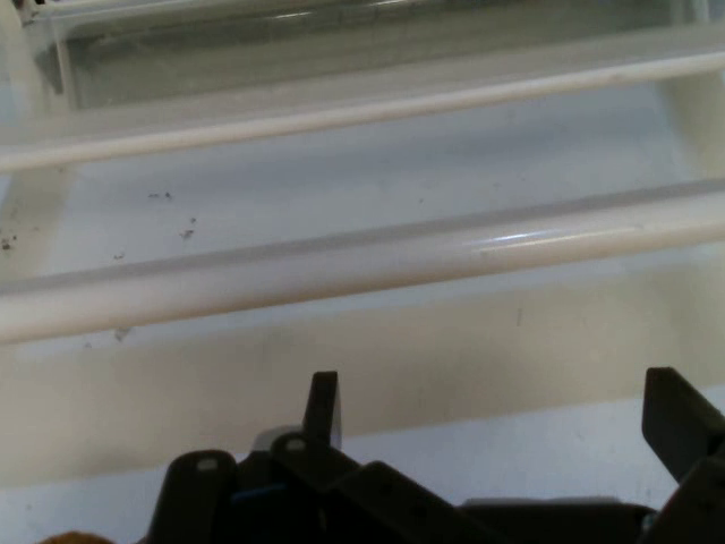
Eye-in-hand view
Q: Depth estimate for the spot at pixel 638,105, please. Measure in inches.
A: Depth: 15.8 in.
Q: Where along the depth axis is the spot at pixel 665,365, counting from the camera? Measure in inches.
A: I'd estimate 12.4 in.
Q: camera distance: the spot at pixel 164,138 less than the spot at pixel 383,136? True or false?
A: true
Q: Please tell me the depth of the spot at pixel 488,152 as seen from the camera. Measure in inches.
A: It's about 15.5 in away.
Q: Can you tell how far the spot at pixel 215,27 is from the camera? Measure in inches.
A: Maybe 17.4 in.
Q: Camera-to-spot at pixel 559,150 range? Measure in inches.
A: Roughly 15.3 in.
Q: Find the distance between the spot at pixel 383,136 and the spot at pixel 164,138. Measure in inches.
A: Around 8.8 in, point to point.
